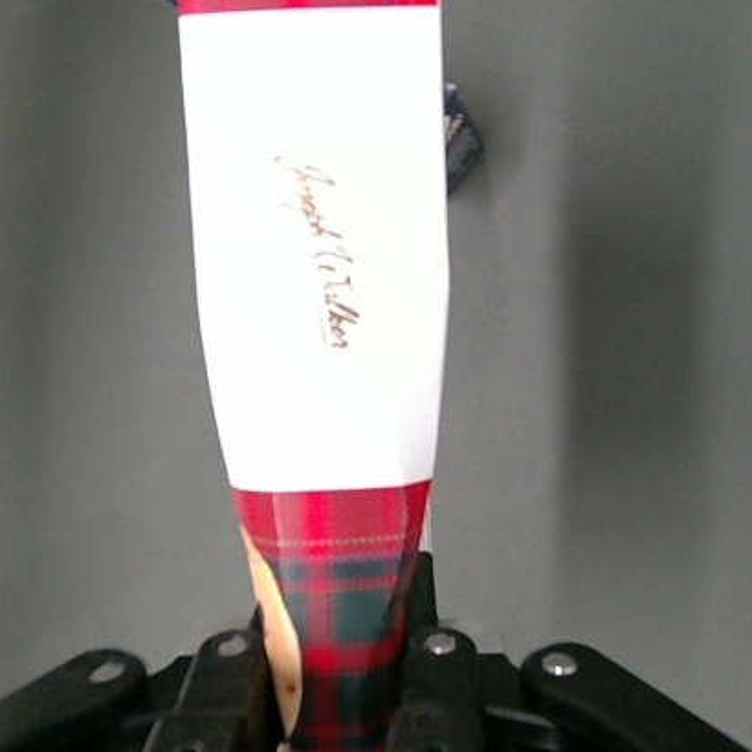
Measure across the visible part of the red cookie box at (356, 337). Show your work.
Physical size ≈ 3.7 cm
Edge pixels: (202, 343), (444, 335)
Size in the image = √((444 - 202)² + (343 - 335)²) = 242 px
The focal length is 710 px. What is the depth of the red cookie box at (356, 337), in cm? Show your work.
Distance from the camera = focal length × physical size / size in the image = 710 × 3.7 / 242 = 10.9 cm
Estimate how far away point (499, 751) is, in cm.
10.7
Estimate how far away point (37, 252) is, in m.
0.503
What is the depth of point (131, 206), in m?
0.483
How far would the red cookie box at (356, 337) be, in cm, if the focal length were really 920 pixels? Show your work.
Distance from the camera = focal length × physical size / size in the image = 920 × 3.7 / 242 = 14.1 cm
